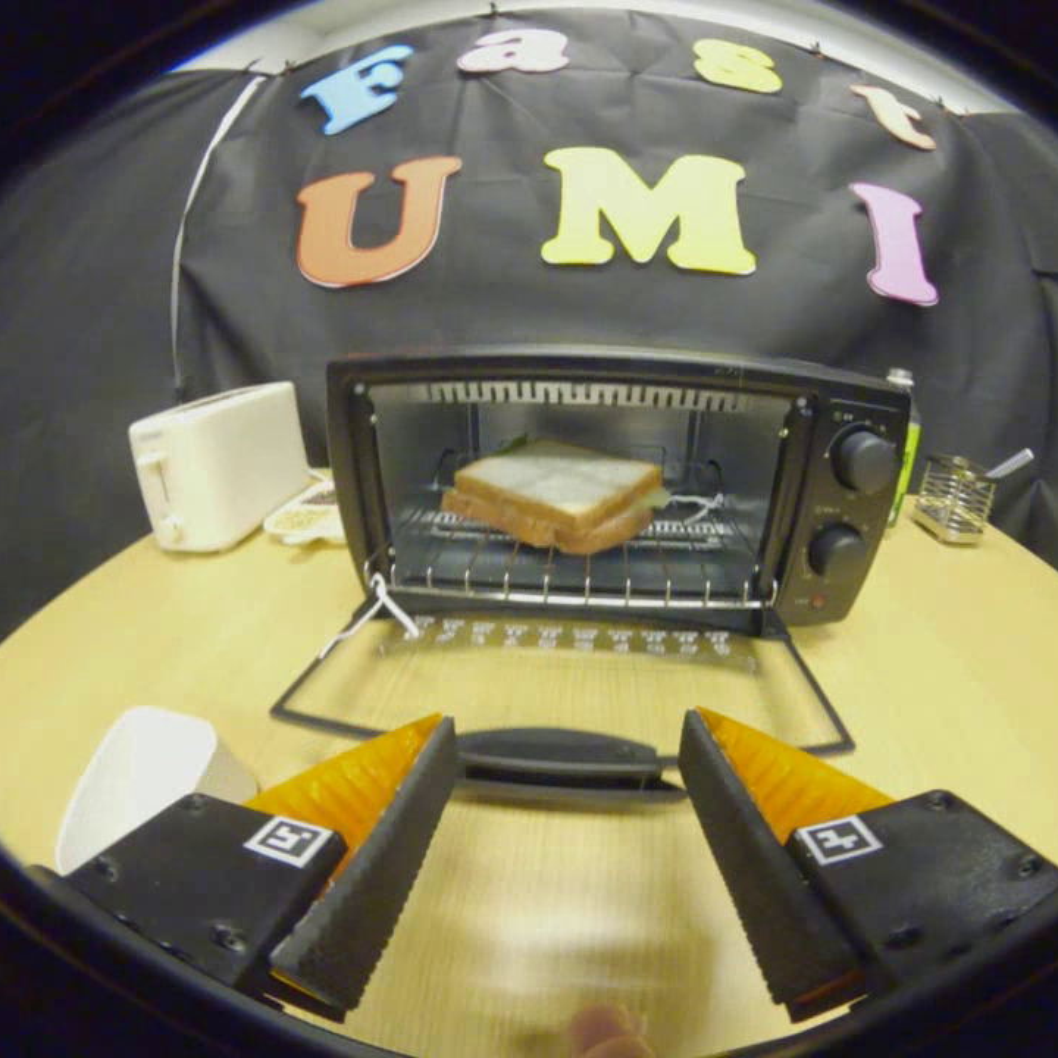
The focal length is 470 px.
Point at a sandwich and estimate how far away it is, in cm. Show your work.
Position in the image: (556, 497)
Edge pixels: (456, 474), (651, 517)
Apparent size = sqrt((651 - 456)**2 + (517 - 474)**2) = 200 px
Real size ~ 12.4 cm
Depth = focal length * real size / apparent size = 470 * 12.4 / 200 = 29.1 cm
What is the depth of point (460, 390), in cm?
23.4
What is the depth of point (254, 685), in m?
0.228
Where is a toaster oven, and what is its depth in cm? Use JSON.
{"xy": [619, 485], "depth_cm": 27.7}
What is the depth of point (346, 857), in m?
0.064
